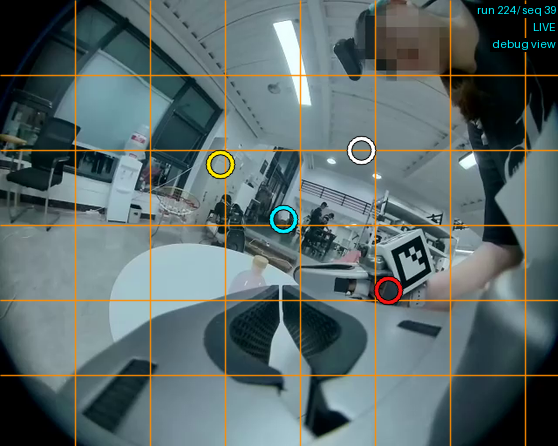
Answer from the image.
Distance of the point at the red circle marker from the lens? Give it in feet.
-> 0.4 feet
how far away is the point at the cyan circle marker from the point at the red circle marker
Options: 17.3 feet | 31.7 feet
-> 17.3 feet
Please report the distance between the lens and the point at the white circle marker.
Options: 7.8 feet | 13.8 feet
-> 7.8 feet
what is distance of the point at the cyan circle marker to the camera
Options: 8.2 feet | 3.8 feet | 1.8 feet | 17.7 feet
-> 17.7 feet
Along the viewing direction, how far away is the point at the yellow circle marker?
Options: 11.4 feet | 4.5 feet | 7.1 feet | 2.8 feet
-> 7.1 feet
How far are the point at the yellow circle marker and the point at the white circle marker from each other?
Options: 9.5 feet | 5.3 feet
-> 9.5 feet
